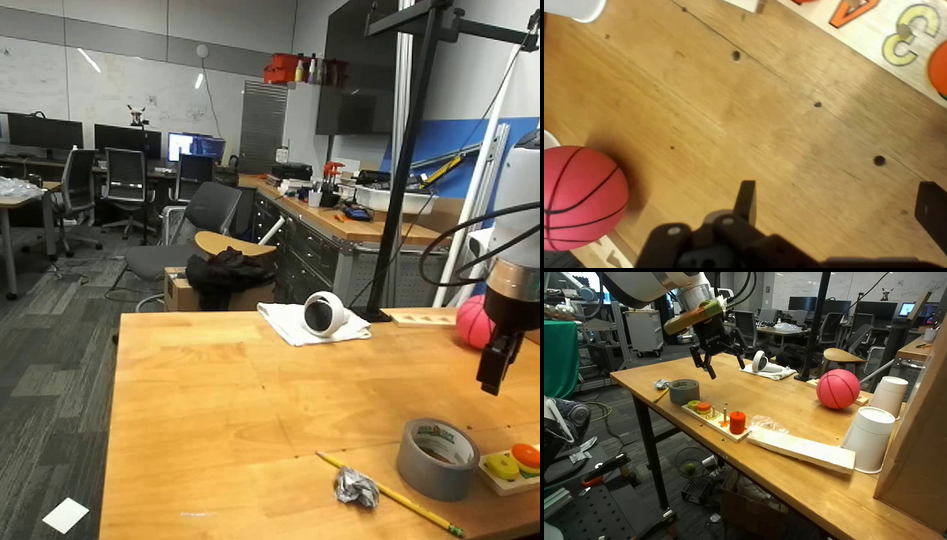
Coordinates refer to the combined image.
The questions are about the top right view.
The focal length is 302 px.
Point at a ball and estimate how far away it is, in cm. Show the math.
Position in the image: (569, 196)
Endpoints: (572, 146), (572, 249)
Apparent size = 249 - 146 = 103 px
Actual size ≈ 11.1 cm
Distance = focal length · actual size / apparent size = 302 · 11.1 / 103 = 32.5 cm
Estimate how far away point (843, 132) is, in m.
0.26
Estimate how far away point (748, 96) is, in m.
0.28
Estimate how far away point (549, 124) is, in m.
0.43
